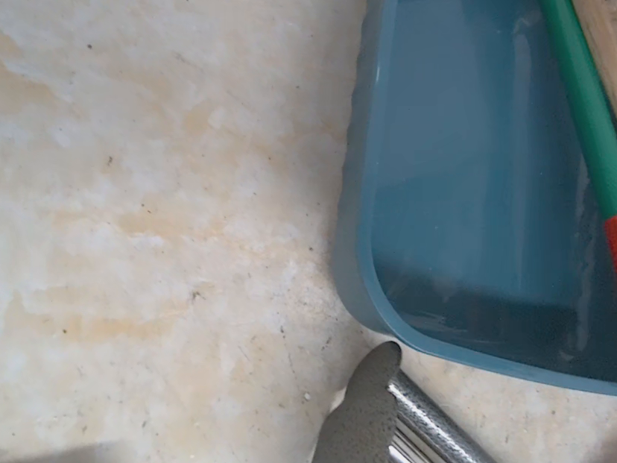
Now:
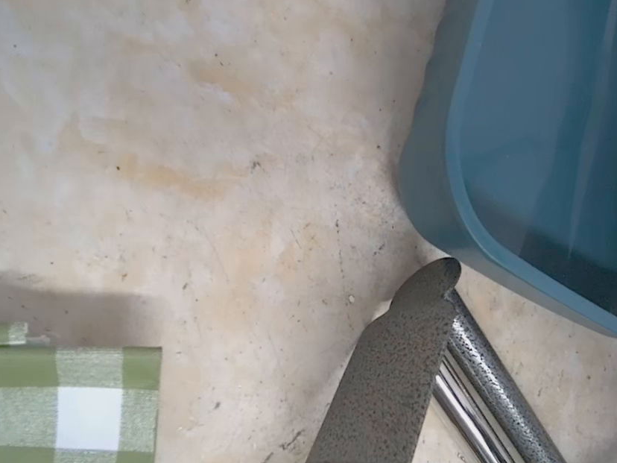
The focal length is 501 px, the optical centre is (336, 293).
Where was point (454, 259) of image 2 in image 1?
[395, 342]
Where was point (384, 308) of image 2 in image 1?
[340, 397]
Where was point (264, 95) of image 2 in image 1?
[193, 228]
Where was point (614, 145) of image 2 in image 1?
[539, 190]
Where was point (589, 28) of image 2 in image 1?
[496, 90]
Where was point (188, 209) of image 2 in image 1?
[136, 351]
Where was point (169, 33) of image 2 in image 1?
[96, 196]
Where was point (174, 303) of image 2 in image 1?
[136, 442]
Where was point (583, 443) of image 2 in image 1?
out of view
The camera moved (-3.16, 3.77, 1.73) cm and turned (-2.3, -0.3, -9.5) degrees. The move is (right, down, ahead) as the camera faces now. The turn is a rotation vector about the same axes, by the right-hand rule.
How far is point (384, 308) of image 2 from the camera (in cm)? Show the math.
Same point in image 1: (340, 397)
Lens distortion: small, but non-square pixels can throw off triangulation
Estimated depth ≈ 28.4 cm
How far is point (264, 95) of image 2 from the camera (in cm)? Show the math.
Same point in image 1: (193, 228)
Lens distortion: small, but non-square pixels can throw off triangulation
Estimated depth ≈ 25.1 cm
